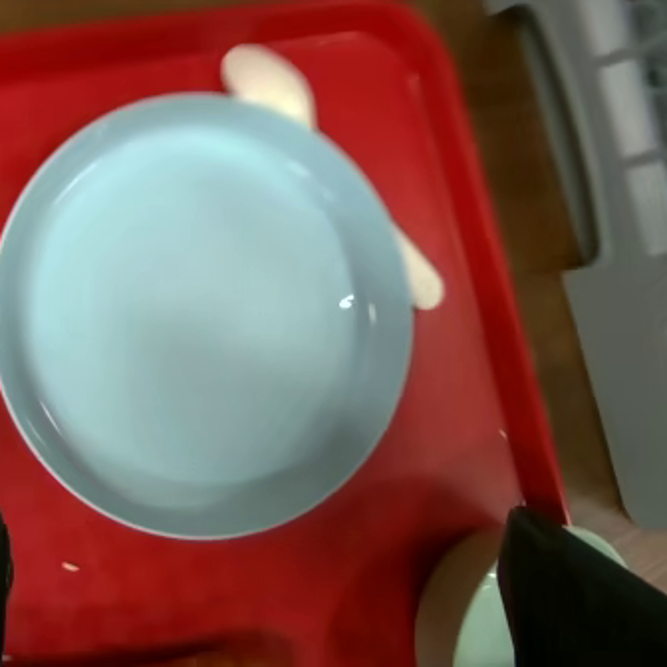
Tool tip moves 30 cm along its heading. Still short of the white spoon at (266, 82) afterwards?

nope

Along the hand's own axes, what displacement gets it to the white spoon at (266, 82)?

right: 0.3 cm, up: 3.7 cm, forward: 23.7 cm

